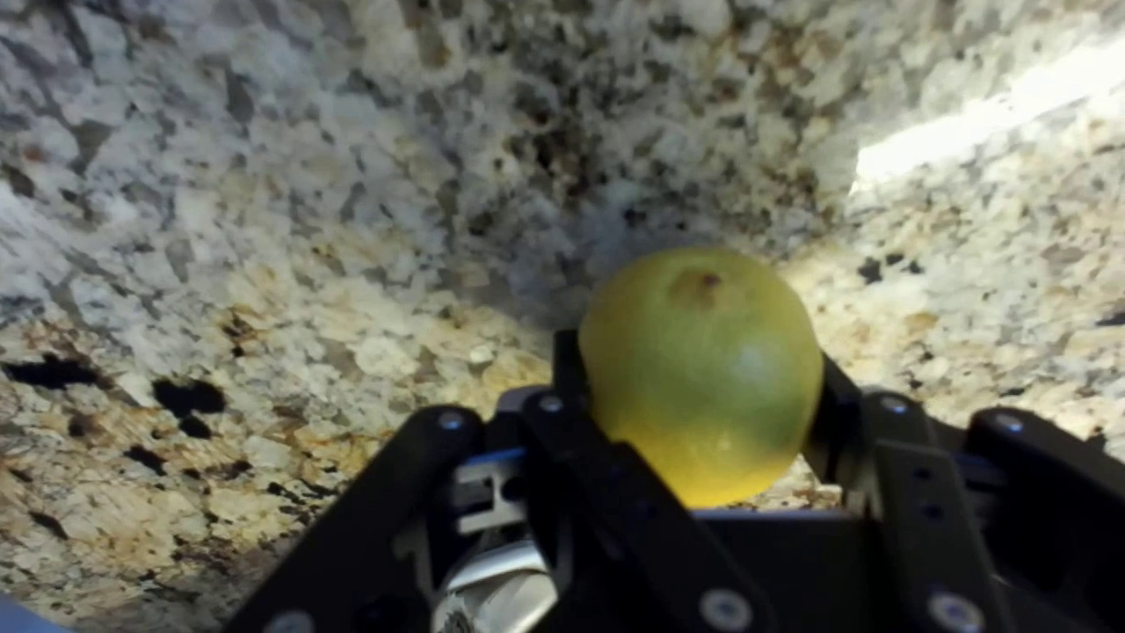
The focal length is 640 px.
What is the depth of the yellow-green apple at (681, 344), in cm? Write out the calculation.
Physical size ≈ 5.5 cm
Endpoints: (609, 279), (801, 452)
Size in pixels = sqrt((801 - 609)^2 + (452 - 279)^2) = 258 px
Distance from the camera = focal length * physical size / size in pixels = 640 * 5.5 / 258 = 13.6 cm
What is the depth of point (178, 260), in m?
0.173
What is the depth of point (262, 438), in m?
0.214
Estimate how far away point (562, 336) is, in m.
0.162
